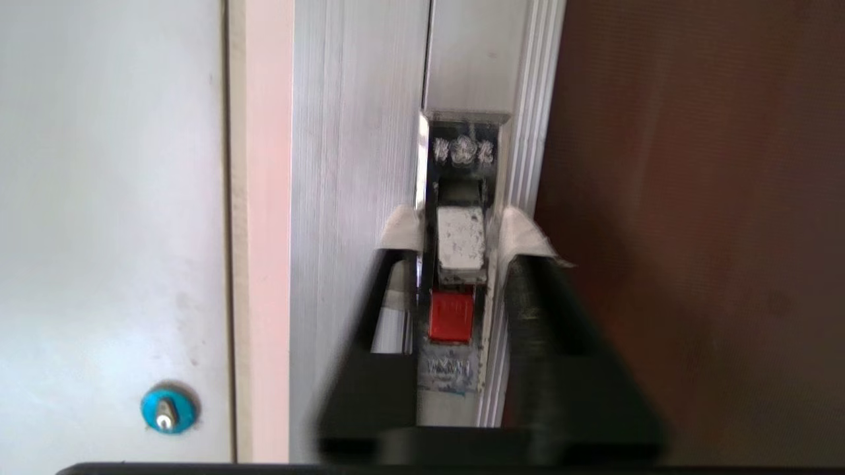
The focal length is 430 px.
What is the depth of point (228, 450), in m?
0.26
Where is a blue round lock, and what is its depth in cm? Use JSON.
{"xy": [168, 408], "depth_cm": 24.3}
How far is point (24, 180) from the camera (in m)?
0.21
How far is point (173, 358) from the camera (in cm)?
23.9
